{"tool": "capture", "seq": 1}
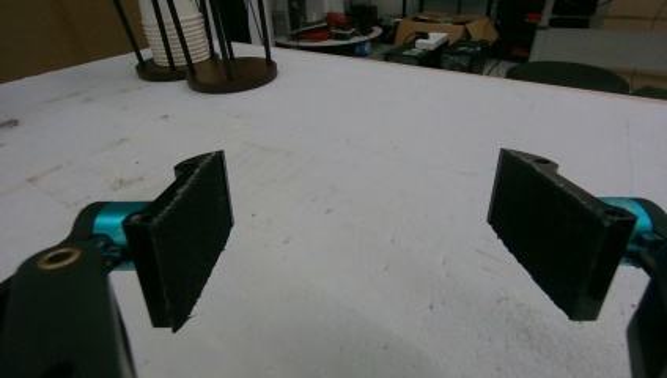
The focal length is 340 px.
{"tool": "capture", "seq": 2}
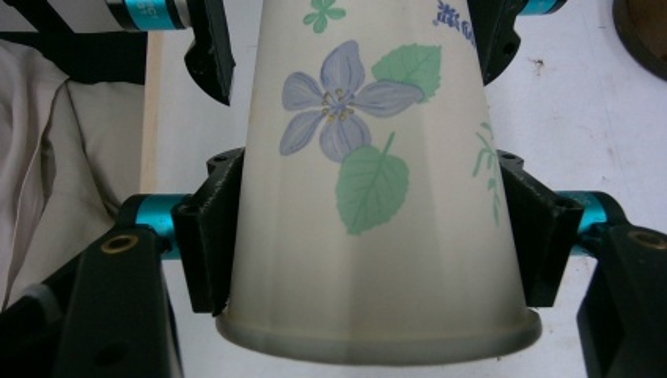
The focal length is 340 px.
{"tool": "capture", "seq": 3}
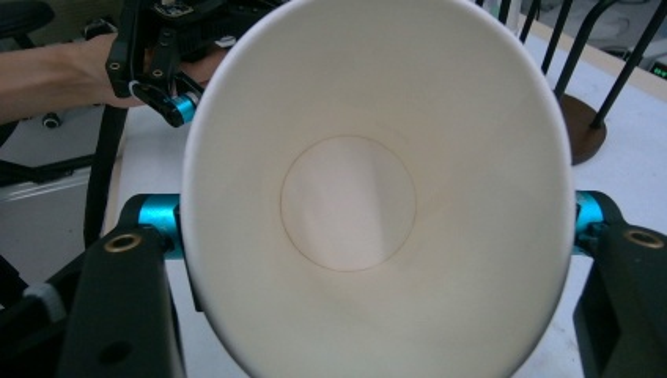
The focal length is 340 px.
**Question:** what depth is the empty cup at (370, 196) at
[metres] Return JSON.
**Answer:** {"value_m": 0.110}

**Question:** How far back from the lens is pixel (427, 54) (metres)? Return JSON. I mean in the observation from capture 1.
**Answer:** {"value_m": 1.493}

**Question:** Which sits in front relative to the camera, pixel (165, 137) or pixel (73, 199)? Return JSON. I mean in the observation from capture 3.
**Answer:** {"value": "pixel (165, 137)"}

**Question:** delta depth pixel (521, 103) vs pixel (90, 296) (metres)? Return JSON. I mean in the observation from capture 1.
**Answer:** {"value_m": 0.260}

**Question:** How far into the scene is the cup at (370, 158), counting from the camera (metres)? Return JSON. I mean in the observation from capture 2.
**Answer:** {"value_m": 0.054}

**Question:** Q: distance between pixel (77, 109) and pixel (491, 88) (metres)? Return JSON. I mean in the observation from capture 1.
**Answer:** {"value_m": 0.431}

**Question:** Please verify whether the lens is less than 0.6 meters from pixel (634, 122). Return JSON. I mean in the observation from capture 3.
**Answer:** {"value": true}

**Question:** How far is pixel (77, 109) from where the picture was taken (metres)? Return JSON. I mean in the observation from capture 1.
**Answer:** {"value_m": 0.358}

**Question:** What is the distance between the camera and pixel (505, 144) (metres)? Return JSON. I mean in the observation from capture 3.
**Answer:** {"value_m": 0.081}

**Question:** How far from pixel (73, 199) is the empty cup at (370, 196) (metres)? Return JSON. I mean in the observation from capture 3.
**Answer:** {"value_m": 1.390}

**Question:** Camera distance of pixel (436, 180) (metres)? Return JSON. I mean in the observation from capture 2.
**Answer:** {"value_m": 0.055}

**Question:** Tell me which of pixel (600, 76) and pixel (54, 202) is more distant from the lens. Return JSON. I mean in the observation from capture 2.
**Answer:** {"value": "pixel (54, 202)"}

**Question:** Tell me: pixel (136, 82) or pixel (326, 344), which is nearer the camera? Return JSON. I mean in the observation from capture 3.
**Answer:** {"value": "pixel (326, 344)"}

